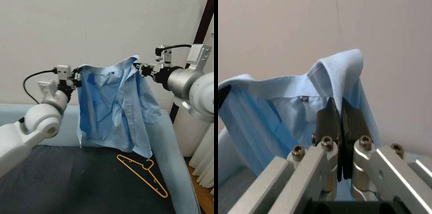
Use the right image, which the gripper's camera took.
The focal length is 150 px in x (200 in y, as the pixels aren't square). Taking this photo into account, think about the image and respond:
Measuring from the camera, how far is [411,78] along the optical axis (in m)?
0.57

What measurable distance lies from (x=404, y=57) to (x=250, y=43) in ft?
2.90

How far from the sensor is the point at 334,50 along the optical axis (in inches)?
27.03

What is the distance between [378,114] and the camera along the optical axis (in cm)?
69.0

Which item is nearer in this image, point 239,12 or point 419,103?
point 419,103

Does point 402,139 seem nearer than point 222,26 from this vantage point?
Yes

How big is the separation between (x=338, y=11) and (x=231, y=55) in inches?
34.11

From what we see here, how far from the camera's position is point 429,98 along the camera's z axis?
1.858ft

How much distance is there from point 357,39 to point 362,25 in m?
0.04

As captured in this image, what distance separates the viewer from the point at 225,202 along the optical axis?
1075 millimetres

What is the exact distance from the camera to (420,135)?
63.1cm

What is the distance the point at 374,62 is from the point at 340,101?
21.65 inches

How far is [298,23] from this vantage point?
0.72m

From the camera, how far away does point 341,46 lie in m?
0.67

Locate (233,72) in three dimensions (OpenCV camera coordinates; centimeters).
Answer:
(-71.8, -20.4, 111.9)

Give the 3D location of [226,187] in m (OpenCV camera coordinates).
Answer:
(-0.831, 0.510, 1.186)

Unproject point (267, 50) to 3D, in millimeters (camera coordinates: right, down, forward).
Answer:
(-355, -262, 880)

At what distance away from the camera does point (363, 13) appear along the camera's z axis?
57.7 cm

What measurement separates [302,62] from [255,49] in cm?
37.0

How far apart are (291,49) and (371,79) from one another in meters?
0.44

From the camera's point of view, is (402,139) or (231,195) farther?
(231,195)
